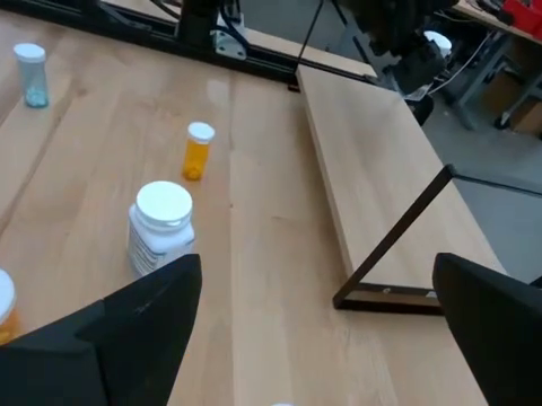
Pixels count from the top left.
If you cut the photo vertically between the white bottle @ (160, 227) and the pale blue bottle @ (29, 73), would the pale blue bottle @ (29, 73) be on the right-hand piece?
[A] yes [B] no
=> [B] no
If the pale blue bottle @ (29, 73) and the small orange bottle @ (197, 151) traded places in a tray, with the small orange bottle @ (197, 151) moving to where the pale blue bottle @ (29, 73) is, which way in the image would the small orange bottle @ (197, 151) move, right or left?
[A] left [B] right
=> [A] left
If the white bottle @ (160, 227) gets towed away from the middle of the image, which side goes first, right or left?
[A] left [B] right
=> [A] left
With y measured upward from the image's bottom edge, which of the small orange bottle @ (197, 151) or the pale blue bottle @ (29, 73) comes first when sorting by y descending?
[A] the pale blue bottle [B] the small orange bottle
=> [A] the pale blue bottle
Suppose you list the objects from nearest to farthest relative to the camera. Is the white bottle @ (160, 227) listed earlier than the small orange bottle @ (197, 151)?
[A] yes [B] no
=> [A] yes
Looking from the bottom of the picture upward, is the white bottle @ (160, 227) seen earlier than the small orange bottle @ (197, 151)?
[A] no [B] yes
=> [B] yes
